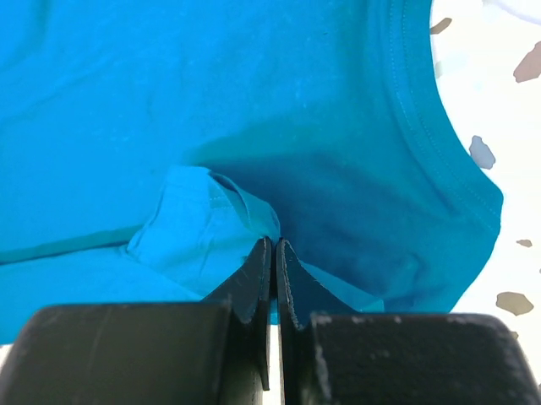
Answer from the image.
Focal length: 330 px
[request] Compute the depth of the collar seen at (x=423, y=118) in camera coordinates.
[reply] 20.2 centimeters
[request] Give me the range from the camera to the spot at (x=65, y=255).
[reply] 31.8 centimeters
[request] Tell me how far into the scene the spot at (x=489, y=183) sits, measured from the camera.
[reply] 19.9 centimeters
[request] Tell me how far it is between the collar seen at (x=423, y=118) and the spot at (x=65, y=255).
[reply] 33.1 centimeters
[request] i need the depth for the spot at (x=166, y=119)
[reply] 25.3 centimeters
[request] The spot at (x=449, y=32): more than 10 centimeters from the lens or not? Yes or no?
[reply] yes
